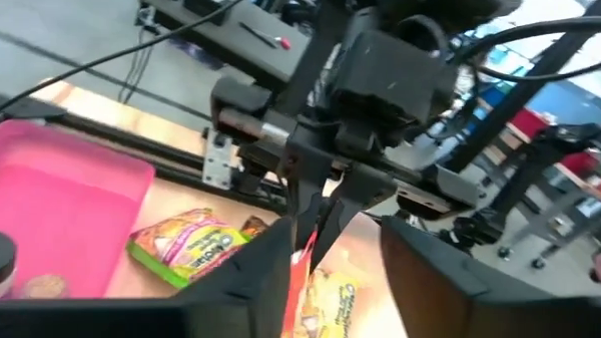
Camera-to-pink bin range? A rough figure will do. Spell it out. Forty-three centimetres
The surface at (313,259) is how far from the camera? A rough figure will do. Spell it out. Nineteen centimetres
